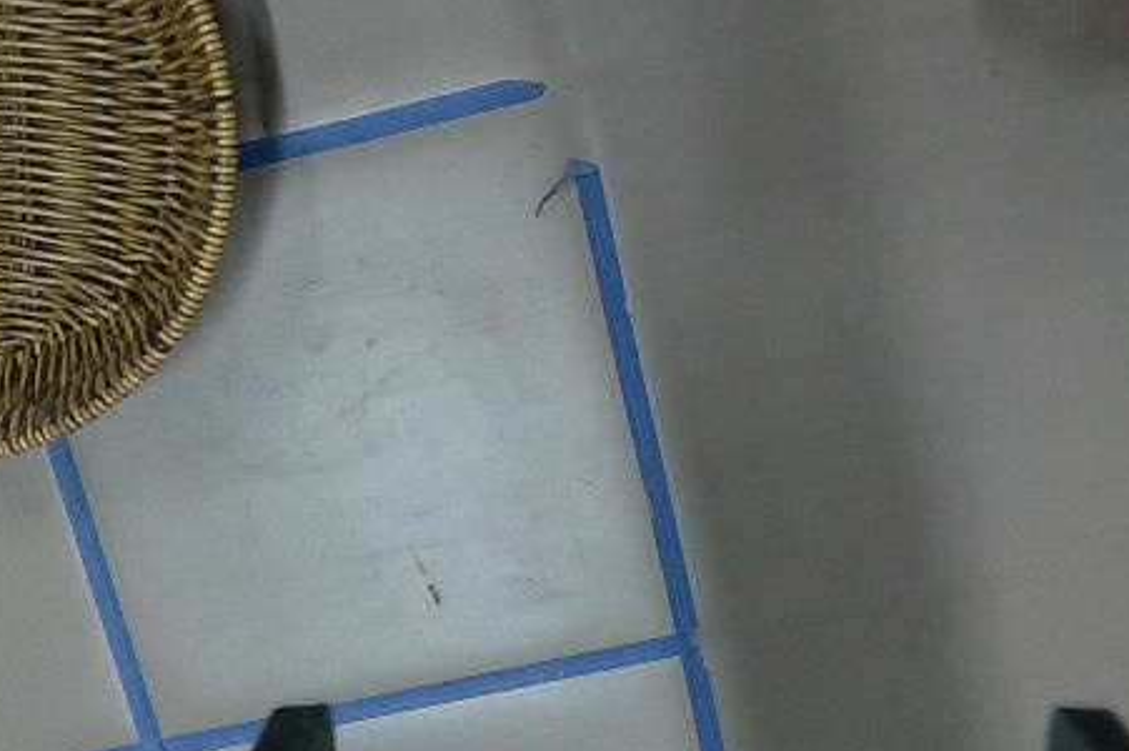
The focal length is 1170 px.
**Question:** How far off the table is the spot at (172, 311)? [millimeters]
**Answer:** Measured up from the table, the spot at (172, 311) is at 36 millimetres.

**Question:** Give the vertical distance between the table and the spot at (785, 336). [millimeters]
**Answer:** Measured up from the table, the spot at (785, 336) is at 0 millimetres.

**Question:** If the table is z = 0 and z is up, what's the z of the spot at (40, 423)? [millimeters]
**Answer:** Measured up from the table, the spot at (40, 423) is at 35 millimetres.

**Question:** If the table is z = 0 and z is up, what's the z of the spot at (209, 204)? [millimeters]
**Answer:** The spot at (209, 204) is 35 millimetres above the table.

